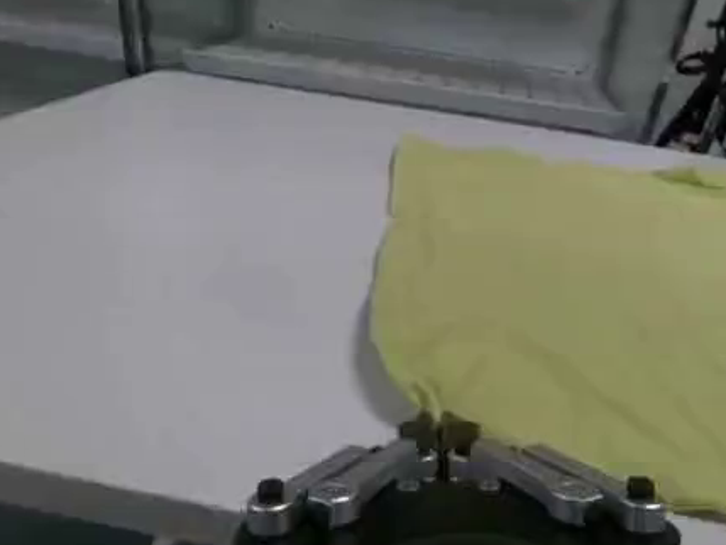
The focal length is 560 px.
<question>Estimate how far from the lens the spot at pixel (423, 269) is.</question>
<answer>343 millimeters</answer>
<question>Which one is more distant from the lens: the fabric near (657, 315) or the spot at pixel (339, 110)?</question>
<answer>the spot at pixel (339, 110)</answer>
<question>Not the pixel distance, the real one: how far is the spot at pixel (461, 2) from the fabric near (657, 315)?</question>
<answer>1258 millimeters</answer>
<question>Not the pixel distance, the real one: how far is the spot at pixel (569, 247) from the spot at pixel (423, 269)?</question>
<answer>120 millimeters</answer>
